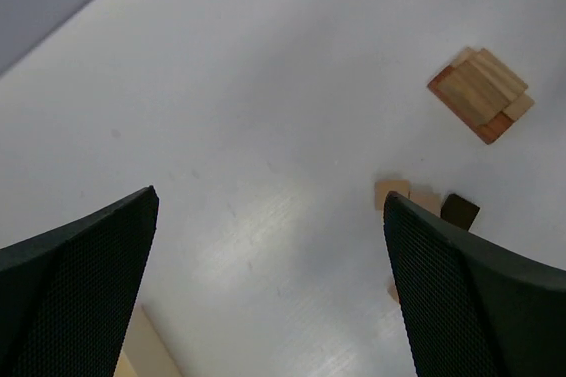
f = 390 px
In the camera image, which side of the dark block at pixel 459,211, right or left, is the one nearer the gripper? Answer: left
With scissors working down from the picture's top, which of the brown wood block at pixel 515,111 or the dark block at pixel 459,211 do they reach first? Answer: the brown wood block
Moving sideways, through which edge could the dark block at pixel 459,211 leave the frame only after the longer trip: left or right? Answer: left
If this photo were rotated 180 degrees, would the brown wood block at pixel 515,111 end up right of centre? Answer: no
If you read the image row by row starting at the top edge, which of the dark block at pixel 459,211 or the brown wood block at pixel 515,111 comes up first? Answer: the brown wood block
